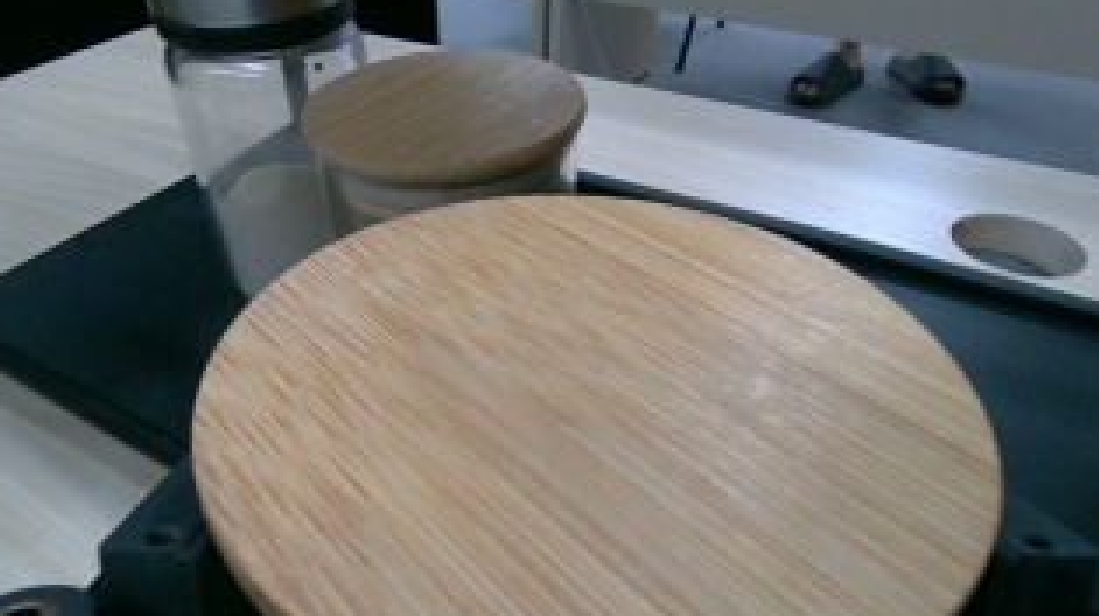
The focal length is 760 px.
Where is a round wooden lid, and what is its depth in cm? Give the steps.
Pixel: (596, 453)
Opposite edges: (201, 507), (999, 507)
Size in the image = 999 - 201 = 798 px
Actual size ≈ 7.0 cm
Depth = focal length · actual size / size in the image = 760 · 7.0 / 798 = 6.7 cm
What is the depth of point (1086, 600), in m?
0.068
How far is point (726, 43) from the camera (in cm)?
255.3
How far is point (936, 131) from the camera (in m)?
2.028
